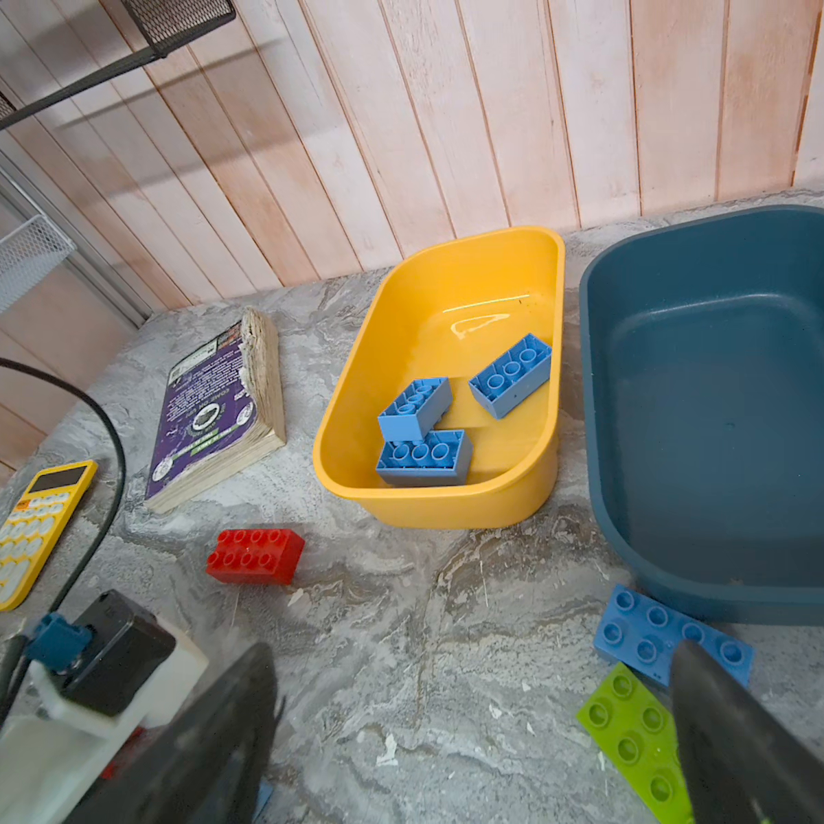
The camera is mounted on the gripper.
> If the gripper traveled in a straight line from the camera to each object, which trip would be shorter, the green lego @ <623, 716> or the blue lego @ <413, 413>?
The green lego
> To stop the green lego @ <623, 716> from being pushed sideways into the blue lego @ <413, 413>, which side of the green lego @ <623, 716> should a stopper go on, left or right, as the camera sees it?
Left
> Which sideways error, right or left from the camera's view, does the green lego @ <623, 716> have when the gripper is the reference?
Right
